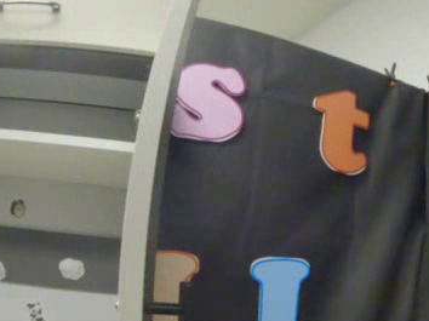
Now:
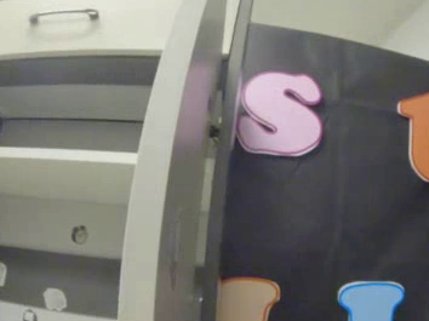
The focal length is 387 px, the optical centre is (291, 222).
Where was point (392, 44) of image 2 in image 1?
[311, 41]
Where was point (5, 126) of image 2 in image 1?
out of view
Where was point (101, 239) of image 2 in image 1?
[38, 212]
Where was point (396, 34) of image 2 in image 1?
[322, 28]
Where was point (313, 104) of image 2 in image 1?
[237, 95]
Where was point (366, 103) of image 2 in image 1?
[285, 96]
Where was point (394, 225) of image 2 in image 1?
[302, 209]
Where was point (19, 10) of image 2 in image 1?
out of view
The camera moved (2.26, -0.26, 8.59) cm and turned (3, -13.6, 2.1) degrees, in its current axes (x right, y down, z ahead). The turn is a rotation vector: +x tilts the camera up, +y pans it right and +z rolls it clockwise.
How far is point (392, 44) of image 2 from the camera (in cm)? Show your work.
In image 1: (311, 41)
Lens distortion: too large to triangulate
Depth by eye ≈ 188.3 cm
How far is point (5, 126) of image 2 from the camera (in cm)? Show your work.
In image 1: out of view, so can't triangulate
Depth by eye ≈ 61.2 cm
